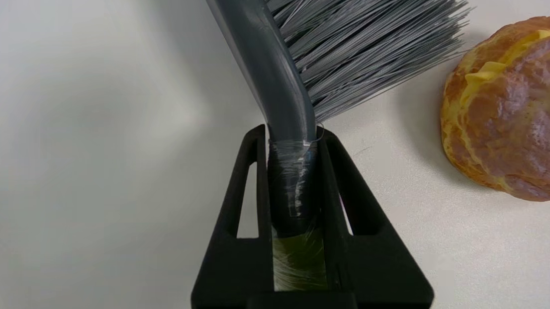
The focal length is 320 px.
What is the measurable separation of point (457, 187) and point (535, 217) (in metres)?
0.041

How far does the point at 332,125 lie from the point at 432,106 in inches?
2.10

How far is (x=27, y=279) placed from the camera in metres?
0.168

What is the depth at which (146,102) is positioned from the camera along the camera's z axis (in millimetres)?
174

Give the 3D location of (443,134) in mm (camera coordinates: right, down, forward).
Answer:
(83, -10, 160)

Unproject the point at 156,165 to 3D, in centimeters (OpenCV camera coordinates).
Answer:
(-6.4, 0.6, 17.1)

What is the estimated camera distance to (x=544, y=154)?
0.383ft

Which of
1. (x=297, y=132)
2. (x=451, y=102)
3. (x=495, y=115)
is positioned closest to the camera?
(x=297, y=132)

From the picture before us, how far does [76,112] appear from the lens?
17.5 centimetres

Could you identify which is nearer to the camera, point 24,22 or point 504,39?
point 504,39

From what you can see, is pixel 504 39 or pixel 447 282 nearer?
pixel 504 39

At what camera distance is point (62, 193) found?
17.1 cm

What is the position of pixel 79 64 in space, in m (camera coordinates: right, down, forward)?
(-0.111, -0.051, 0.177)

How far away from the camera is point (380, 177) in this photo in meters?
0.167

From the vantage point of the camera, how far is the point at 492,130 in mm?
127

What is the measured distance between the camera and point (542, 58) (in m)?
0.119

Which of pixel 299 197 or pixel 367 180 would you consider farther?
pixel 367 180

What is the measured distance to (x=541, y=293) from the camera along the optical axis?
160 millimetres

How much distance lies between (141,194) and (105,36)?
92 millimetres

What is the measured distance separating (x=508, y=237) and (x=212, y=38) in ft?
0.608

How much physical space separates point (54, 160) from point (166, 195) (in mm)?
66

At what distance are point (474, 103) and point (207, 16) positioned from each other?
0.458 feet

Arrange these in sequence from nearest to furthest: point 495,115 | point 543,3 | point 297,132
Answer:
1. point 297,132
2. point 495,115
3. point 543,3
